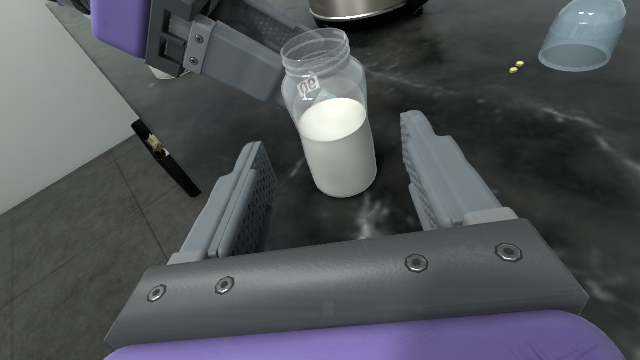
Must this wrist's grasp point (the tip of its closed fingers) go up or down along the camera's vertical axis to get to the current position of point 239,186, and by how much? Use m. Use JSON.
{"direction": "down", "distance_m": 0.019}

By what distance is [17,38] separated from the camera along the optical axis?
141.2 cm

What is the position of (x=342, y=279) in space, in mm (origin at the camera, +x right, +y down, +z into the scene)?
(5, 21, 60)

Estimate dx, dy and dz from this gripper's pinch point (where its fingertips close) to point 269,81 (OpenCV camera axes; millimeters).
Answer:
(-40, -47, 31)

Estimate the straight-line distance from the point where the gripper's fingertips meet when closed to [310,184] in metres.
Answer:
0.062

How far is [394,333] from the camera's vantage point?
49 mm

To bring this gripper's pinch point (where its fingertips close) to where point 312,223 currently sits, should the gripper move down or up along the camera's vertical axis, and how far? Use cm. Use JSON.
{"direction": "down", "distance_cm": 4.4}

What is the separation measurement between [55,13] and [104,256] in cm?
100.7

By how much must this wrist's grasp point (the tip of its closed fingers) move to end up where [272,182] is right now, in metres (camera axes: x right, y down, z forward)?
(-0.033, 0.017, 0.001)

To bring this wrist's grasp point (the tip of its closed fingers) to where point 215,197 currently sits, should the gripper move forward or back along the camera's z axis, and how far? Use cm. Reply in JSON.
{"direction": "back", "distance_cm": 3.8}

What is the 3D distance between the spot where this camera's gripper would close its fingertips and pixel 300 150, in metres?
0.088

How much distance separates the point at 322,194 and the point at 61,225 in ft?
6.135

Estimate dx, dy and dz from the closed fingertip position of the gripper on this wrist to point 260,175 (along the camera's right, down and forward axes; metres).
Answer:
(-0.036, 0.014, -0.013)

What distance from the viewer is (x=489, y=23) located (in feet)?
0.989

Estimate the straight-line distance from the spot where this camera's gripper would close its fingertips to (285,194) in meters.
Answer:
0.070

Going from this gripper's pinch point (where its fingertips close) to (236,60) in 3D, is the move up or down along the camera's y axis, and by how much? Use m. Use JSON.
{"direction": "up", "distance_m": 0.057}

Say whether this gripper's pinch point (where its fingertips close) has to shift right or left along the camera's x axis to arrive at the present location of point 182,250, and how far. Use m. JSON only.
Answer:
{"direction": "left", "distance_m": 0.052}

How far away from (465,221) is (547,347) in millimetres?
38

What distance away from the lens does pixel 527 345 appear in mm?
43

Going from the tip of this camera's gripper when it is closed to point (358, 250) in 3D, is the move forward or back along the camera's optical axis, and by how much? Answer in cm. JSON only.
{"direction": "back", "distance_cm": 8.7}
